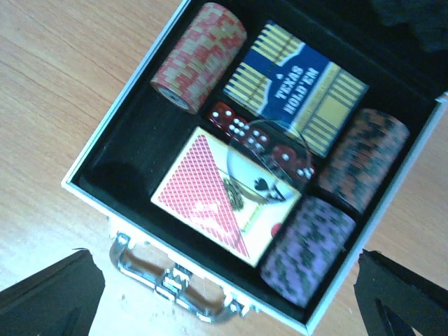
To sit in the horizontal centre of the image, should the case at x=136, y=143 move right or left?
Answer: Right.
To land on the chrome handle, should the blue-and-yellow card deck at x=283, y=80 move up or down on screen?
Answer: Down.
Taking the chrome handle as the fixed target, in which direction, right or left, must the blue-and-yellow card deck travel within the frame?
Answer: Left.
